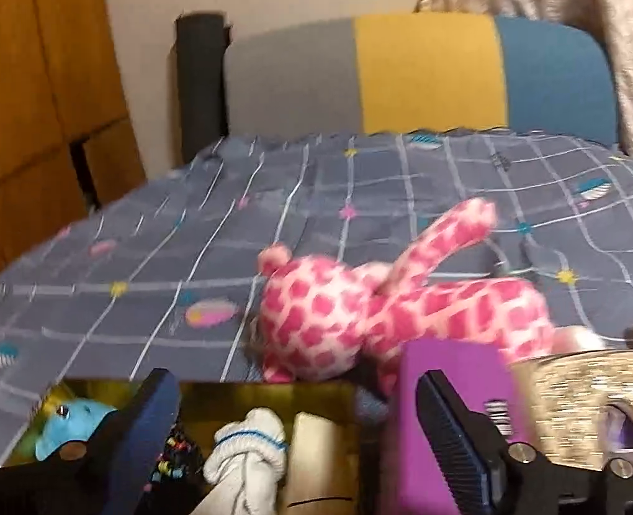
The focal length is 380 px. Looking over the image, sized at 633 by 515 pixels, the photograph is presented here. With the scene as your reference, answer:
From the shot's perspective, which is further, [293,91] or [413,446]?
[293,91]

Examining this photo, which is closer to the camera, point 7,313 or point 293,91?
point 7,313

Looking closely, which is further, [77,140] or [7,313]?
[77,140]

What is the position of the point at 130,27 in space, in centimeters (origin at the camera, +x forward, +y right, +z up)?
(110.4, -67.4, 86.1)

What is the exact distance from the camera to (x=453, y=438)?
0.267 ft

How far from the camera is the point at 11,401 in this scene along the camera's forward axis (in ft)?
1.051

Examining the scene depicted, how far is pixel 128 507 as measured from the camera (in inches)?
2.43

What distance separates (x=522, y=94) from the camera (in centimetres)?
82.3

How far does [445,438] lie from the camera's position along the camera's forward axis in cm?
8.7

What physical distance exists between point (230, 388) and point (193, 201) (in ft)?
1.832

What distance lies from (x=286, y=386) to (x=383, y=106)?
820 mm

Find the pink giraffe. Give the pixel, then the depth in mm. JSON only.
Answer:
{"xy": [362, 314], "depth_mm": 280}

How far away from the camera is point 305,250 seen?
1.686 ft

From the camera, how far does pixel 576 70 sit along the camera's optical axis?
0.769 metres

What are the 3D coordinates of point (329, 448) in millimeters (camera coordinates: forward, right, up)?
(233, 10, -127)

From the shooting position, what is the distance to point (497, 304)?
230mm

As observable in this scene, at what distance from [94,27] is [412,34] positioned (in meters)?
1.065

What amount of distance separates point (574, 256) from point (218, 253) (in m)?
0.509
